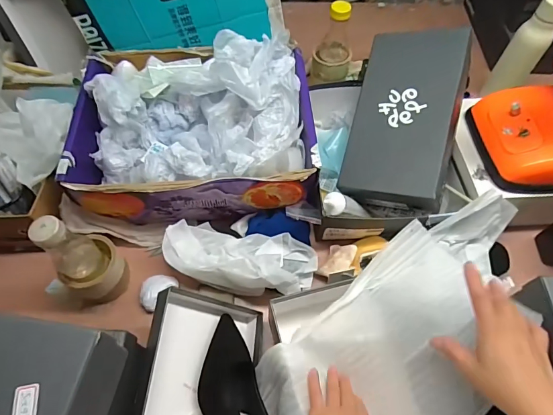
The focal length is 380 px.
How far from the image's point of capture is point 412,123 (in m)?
0.614

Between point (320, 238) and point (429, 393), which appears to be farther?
point (320, 238)

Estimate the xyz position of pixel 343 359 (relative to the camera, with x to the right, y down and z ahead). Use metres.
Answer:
(0.093, 0.211, 0.524)

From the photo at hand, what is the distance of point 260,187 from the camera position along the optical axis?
607 millimetres

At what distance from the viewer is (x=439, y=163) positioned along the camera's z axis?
58.1cm

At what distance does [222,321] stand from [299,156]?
292mm

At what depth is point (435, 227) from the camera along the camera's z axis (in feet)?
2.003

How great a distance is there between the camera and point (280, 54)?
655 millimetres

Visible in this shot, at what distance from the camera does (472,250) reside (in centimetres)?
64.5

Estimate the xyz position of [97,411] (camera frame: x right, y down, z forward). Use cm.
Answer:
(-17.0, 19.4, 35.8)

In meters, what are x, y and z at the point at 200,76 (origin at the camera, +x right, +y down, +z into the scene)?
(-0.130, -0.223, 0.644)

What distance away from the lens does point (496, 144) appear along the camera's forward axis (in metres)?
0.614

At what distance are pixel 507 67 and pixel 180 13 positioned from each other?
671mm

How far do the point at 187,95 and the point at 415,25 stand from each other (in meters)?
0.685

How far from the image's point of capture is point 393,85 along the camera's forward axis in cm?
64.5

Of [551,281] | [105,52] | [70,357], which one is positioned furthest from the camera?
[105,52]

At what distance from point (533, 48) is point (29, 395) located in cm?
95.5

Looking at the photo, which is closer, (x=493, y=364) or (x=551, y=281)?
(x=493, y=364)

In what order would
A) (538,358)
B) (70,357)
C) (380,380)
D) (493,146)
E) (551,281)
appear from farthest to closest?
(493,146)
(380,380)
(551,281)
(538,358)
(70,357)

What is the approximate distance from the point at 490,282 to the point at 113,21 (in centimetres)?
74.0

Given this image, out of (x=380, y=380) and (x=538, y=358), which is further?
(x=380, y=380)

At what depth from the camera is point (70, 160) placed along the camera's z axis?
1.967 feet

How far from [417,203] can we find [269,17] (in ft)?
1.408
